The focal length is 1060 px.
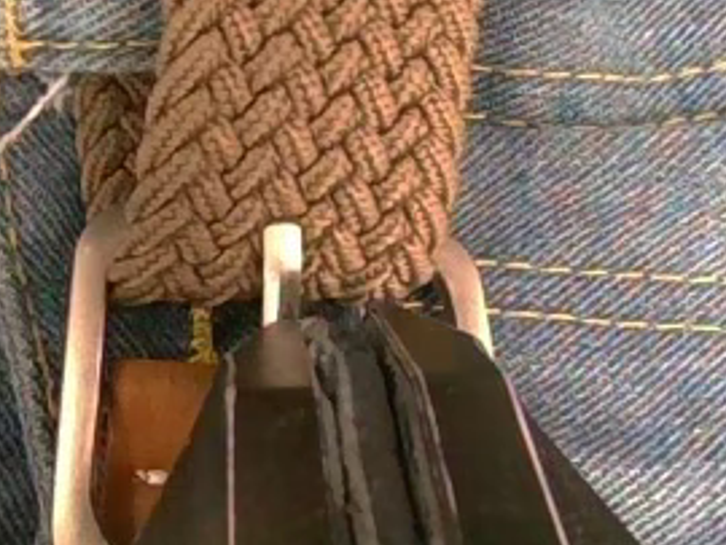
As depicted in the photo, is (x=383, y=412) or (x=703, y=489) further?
(x=703, y=489)

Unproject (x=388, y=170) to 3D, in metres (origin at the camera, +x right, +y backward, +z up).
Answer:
(0.002, -0.095, 0.009)

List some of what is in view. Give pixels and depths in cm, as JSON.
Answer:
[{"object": "buckle", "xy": [92, 414], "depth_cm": 9.2}]

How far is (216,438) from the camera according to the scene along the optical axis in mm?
69

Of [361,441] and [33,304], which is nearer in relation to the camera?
[361,441]

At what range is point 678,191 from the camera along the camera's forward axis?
0.124 m

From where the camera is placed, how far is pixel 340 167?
93mm

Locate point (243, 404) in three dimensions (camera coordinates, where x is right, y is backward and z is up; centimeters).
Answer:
(-0.8, -7.3, -0.9)

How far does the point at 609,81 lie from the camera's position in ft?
0.411

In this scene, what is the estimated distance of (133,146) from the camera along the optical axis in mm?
105

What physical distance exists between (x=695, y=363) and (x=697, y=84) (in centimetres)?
3.5

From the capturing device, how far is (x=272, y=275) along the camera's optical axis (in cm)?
9.3

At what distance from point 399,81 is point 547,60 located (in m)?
0.036

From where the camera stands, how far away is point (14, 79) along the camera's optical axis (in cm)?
10.6

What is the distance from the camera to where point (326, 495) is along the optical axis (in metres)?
0.066

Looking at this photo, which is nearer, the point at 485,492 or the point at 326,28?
the point at 485,492

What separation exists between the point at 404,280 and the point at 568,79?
3.9 cm

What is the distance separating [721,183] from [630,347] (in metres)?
0.024
